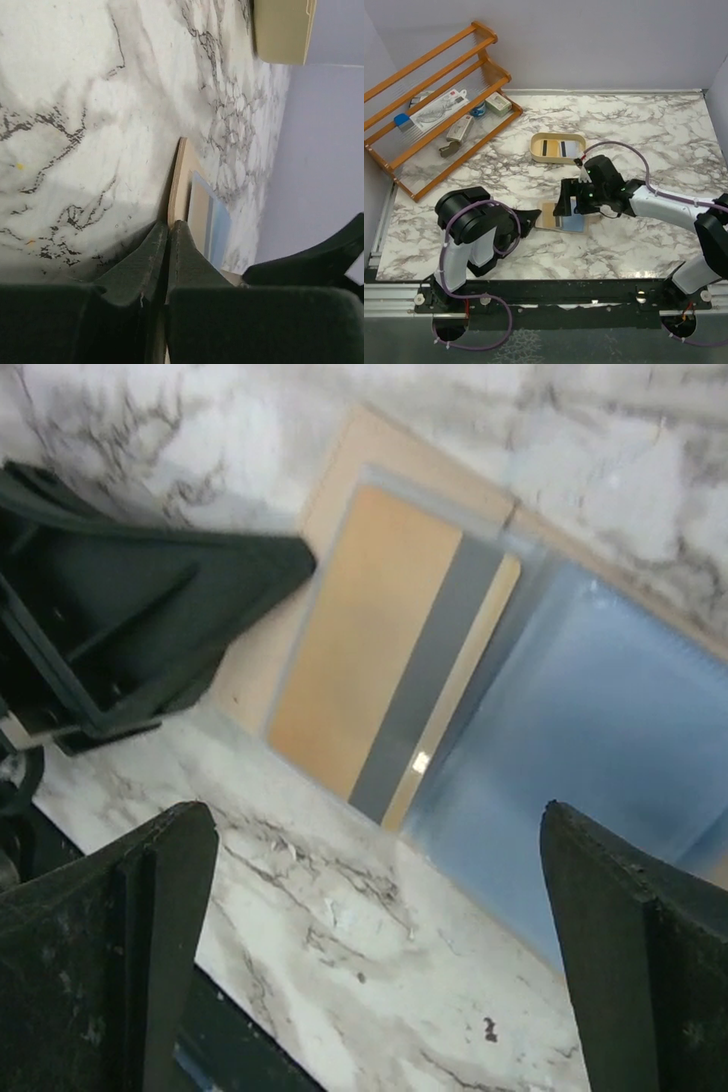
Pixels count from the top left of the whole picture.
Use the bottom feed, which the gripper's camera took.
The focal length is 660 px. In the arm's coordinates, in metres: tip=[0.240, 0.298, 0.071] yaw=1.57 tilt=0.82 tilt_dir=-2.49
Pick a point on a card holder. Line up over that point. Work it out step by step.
Card holder: pixel (358, 449)
Going straight down, the gripper lands at: (473, 761)
Gap right in the picture ~ -0.039 m
Gap up in the picture ~ 0.087 m
Picture right, in the arm's axes = (cos(yaw), sin(yaw)) = (cos(1.57), sin(1.57)) = (0.001, 1.000)
Picture up, in the arm's axes = (-sin(yaw), cos(yaw)) = (-1.000, 0.001)
Move = gap right * picture right + gap up * picture up = -0.039 * (0.001, 1.000) + 0.087 * (-1.000, 0.001) = (-0.087, -0.039) m
Target = tip + move = (0.240, 0.298) + (-0.087, -0.039) = (0.153, 0.259) m
Distance to move = sqrt((-0.087)**2 + (-0.039)**2) = 0.095 m
Lined up before the move (within 0.02 m)? 0.095 >= 0.02, so no
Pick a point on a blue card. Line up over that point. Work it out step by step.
Blue card: pixel (625, 728)
Going straight down, the gripper lands at: (473, 761)
Gap right in the picture ~ 0.040 m
Gap up in the picture ~ 0.014 m
Picture right, in the arm's axes = (cos(yaw), sin(yaw)) = (cos(1.57), sin(1.57)) = (0.001, 1.000)
Picture up, in the arm's axes = (-sin(yaw), cos(yaw)) = (-1.000, 0.001)
Move = gap right * picture right + gap up * picture up = 0.040 * (0.001, 1.000) + 0.014 * (-1.000, 0.001) = (-0.014, 0.040) m
Target = tip + move = (0.240, 0.298) + (-0.014, 0.040) = (0.226, 0.338) m
Distance to move = sqrt((-0.014)**2 + 0.040**2) = 0.042 m
Lined up before the move (within 0.02 m)? 0.042 >= 0.02, so no
